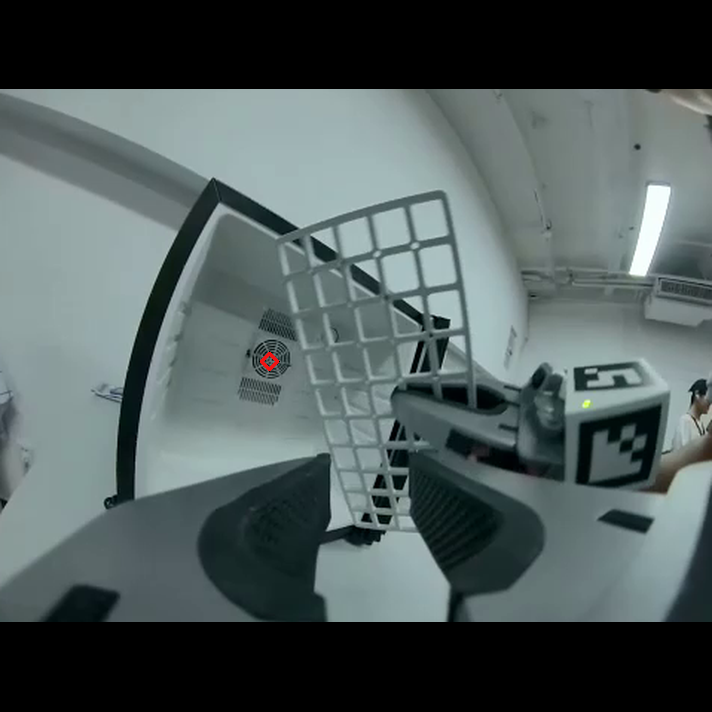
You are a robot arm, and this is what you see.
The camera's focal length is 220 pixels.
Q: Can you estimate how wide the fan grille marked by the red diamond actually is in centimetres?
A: 8.1
